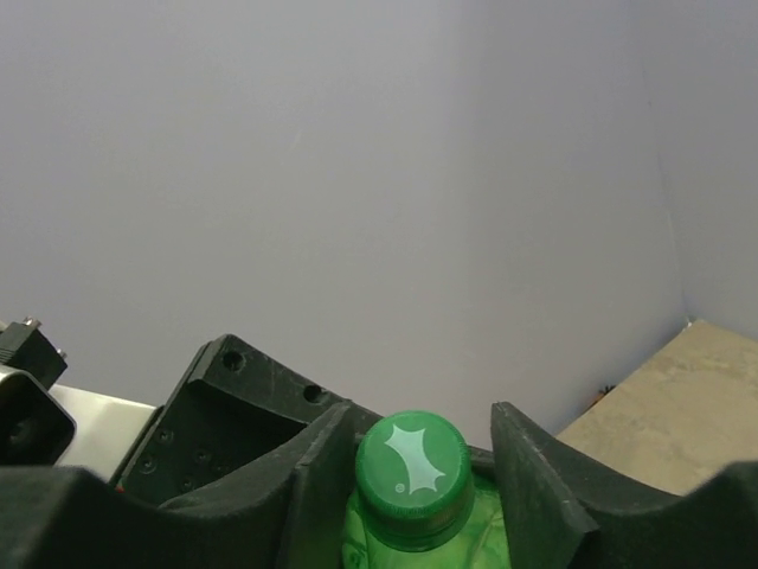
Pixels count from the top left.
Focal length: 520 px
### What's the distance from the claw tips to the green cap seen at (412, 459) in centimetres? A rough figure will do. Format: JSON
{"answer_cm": 2}

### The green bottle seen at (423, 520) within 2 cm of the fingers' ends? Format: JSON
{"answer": false}

